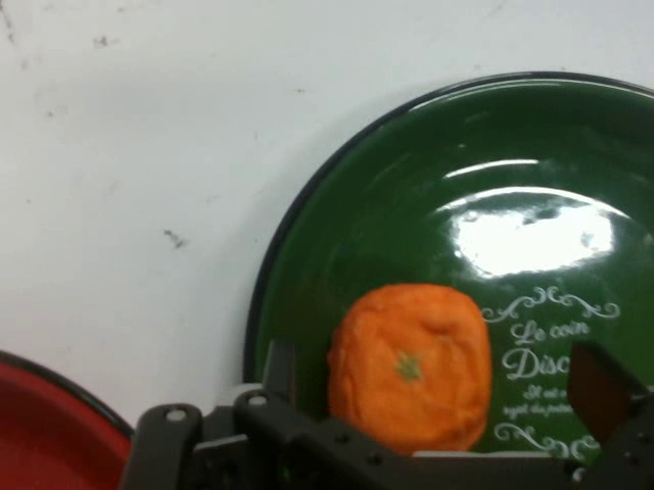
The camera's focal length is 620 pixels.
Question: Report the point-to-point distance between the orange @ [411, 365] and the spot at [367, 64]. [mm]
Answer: About 145 millimeters

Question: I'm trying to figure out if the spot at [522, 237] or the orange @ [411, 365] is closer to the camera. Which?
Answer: The orange @ [411, 365]

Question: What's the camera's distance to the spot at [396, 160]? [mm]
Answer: About 249 millimeters

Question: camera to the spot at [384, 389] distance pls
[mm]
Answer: About 196 millimeters

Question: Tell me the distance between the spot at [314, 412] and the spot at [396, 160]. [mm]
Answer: About 104 millimeters

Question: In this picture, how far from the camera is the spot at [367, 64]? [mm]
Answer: About 279 millimeters

